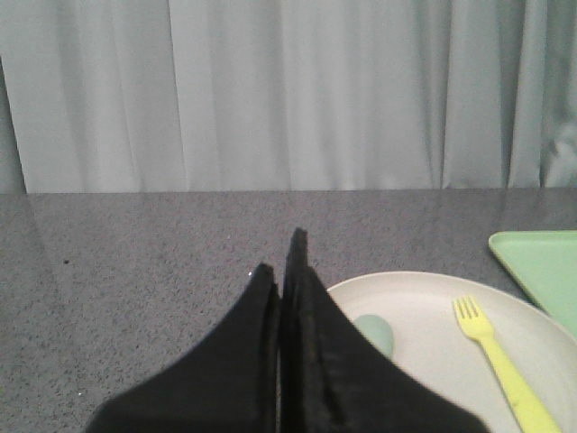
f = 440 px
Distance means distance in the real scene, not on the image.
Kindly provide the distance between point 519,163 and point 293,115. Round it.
0.39 m
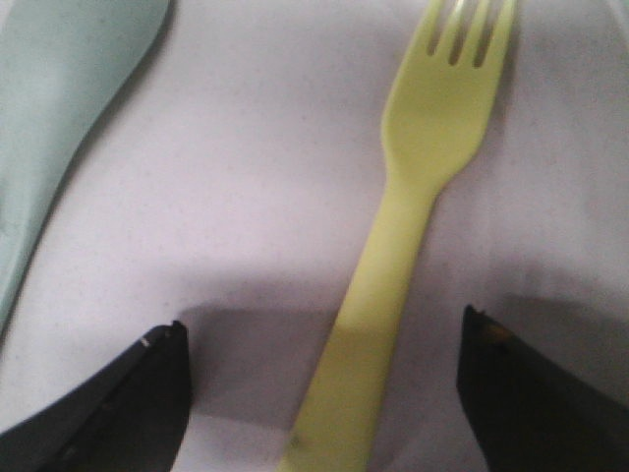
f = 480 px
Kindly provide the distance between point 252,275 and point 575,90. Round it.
0.10 m
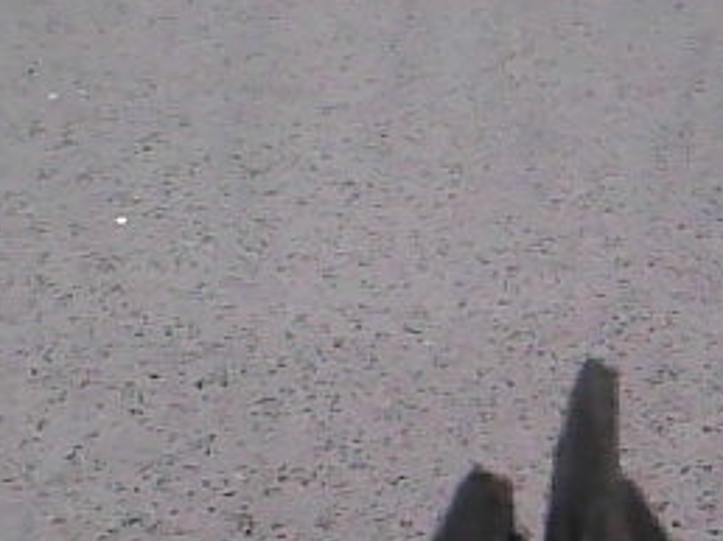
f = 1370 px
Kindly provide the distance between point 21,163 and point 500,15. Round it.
0.25 m
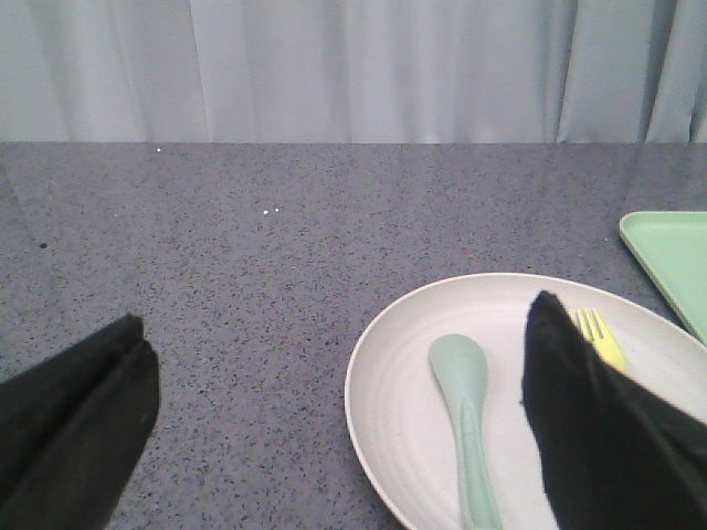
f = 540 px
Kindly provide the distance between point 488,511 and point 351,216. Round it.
0.32 m
